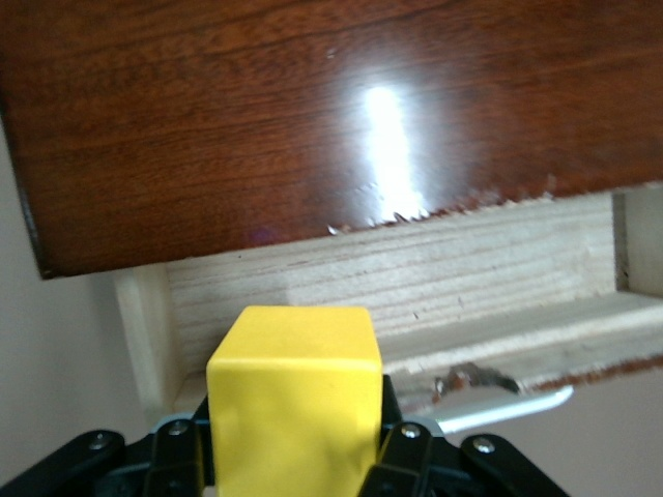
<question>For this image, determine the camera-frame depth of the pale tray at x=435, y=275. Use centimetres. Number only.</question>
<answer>25.9</answer>
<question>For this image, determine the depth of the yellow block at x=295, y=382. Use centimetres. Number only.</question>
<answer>11.5</answer>
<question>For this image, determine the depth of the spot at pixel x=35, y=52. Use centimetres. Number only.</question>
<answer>14.1</answer>
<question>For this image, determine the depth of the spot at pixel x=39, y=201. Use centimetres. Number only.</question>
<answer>14.4</answer>
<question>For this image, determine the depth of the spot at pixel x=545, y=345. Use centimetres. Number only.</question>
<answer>22.9</answer>
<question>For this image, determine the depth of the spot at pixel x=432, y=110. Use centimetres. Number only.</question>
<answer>16.0</answer>
